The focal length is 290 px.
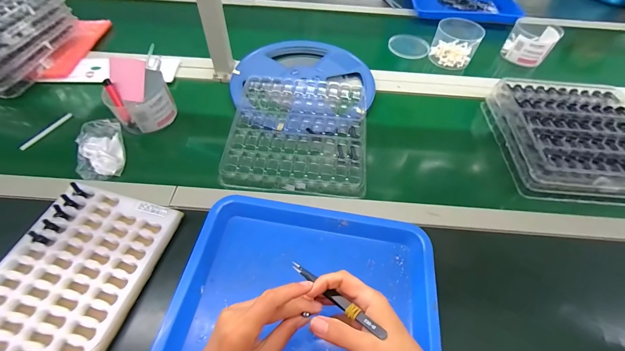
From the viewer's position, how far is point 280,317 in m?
0.28

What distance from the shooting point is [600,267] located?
673 millimetres

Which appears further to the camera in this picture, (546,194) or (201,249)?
(546,194)

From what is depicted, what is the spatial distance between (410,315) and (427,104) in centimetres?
76.4

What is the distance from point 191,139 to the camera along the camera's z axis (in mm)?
669

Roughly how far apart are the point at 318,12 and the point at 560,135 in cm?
85.3

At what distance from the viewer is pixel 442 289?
3.124ft

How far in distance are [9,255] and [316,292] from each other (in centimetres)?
41.6

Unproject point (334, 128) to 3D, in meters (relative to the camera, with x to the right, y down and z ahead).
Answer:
(0.042, -0.092, 0.560)

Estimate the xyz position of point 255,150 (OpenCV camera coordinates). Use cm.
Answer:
(-10.5, -4.5, 52.9)

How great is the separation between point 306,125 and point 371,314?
0.37m

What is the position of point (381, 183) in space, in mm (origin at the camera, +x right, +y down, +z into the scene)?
(257, 30, 1078)

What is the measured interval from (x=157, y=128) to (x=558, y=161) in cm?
73.6

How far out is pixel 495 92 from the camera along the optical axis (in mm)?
623

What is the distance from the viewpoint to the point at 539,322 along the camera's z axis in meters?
0.76

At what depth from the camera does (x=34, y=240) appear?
407mm

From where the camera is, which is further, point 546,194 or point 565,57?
point 565,57

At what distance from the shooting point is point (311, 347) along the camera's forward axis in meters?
0.36

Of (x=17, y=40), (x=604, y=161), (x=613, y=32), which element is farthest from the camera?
(x=613, y=32)

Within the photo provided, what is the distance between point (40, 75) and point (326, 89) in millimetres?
629

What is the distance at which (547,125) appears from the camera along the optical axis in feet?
1.76

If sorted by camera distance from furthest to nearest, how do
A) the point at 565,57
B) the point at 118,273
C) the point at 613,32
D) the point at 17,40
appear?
the point at 565,57
the point at 613,32
the point at 17,40
the point at 118,273

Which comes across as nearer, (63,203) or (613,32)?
(63,203)
